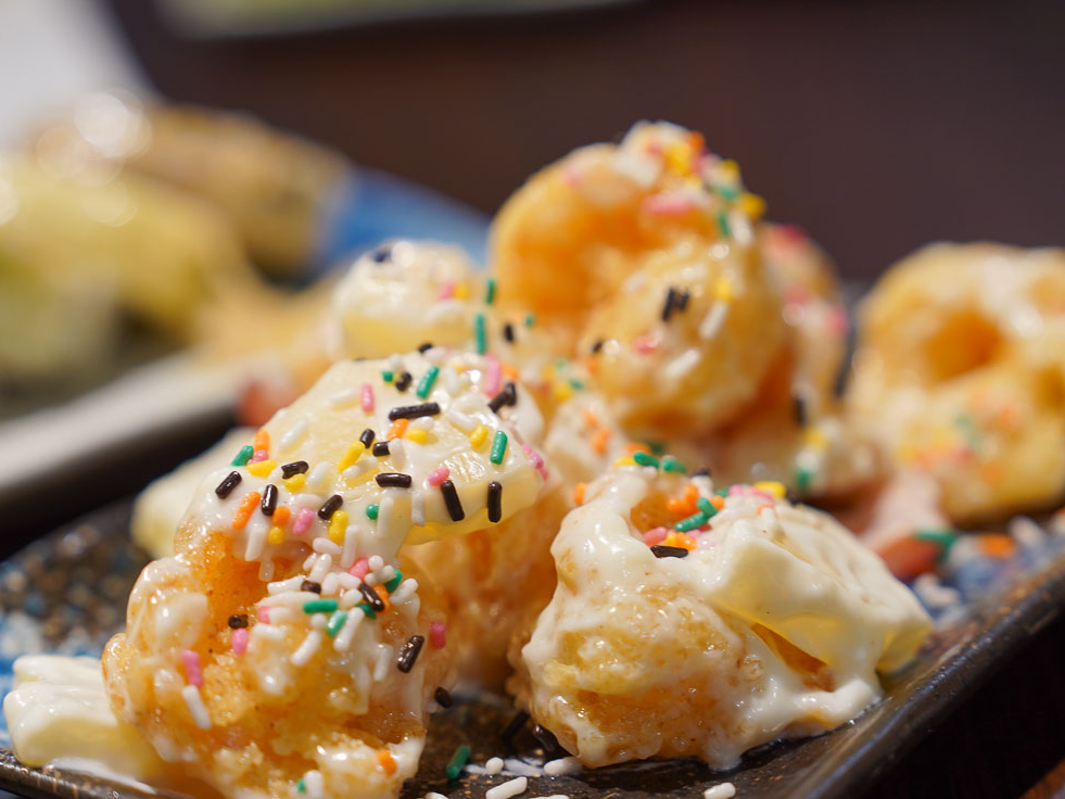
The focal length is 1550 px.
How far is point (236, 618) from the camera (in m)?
0.187
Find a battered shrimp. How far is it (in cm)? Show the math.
Location: (319, 592)
Edge pixels: (210, 783), (459, 357)
Size in the image = √((459 - 210)² + (783 - 357)²) = 493 px
Physical size ≈ 6.0 cm
Depth = focal length · physical size / size in the image = 1550 · 6.0 / 493 = 18.9 cm
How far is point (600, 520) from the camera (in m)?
0.199
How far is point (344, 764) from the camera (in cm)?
18.0
